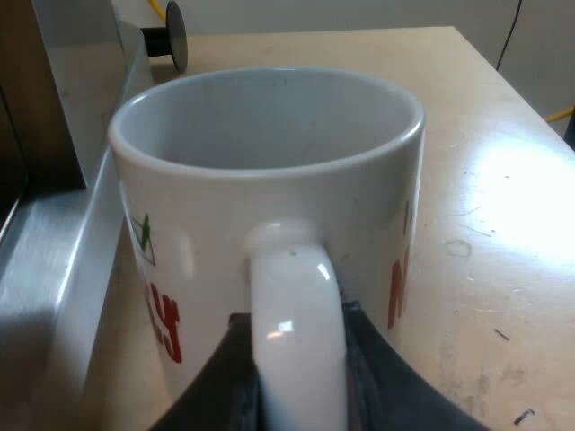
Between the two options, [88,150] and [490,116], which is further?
[490,116]

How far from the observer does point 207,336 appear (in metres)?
0.15

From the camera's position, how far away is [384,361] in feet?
0.27

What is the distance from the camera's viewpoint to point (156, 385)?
8.13 inches

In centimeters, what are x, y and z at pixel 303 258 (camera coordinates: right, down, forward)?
(0.2, 0.6, 10.7)

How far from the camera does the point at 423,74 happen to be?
1.468 feet

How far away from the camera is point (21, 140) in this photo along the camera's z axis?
0.669 ft

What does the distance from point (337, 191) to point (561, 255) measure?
19.2 cm

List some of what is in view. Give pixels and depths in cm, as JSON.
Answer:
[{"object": "mug", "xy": [269, 180], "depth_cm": 12.2}]

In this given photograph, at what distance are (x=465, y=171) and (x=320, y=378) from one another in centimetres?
27.3

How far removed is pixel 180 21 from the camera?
16.99 inches

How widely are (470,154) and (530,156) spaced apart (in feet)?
0.12

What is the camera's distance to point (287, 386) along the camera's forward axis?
86 mm

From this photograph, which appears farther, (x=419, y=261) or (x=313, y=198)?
(x=419, y=261)

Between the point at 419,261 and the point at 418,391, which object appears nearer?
the point at 418,391

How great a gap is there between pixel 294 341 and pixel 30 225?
0.14 metres

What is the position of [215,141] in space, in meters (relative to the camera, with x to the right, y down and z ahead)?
(-0.027, -0.028, 0.185)

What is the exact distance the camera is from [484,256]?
0.890 feet
